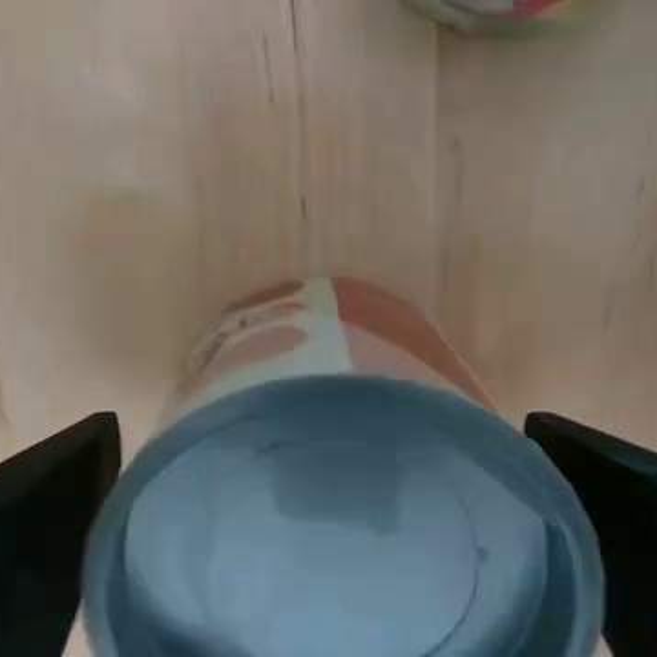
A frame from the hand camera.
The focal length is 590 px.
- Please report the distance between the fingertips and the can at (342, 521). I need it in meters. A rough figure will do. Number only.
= 0.04
